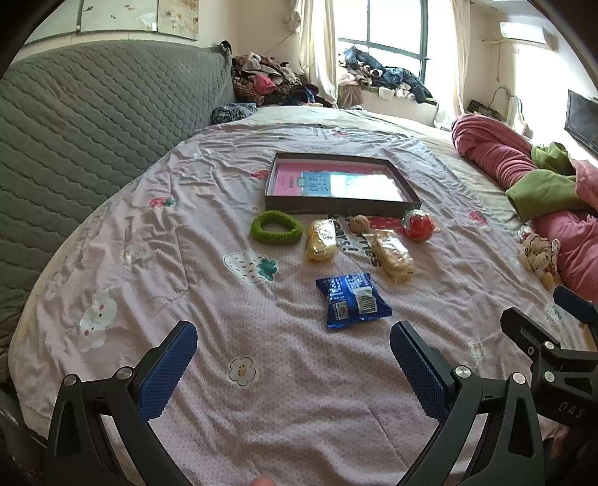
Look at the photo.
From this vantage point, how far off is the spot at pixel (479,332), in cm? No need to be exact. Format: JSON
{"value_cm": 21}
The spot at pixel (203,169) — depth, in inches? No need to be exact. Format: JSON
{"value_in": 21}
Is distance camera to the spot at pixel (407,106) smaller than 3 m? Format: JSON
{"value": true}
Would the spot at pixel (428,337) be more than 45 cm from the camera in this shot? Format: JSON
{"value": false}
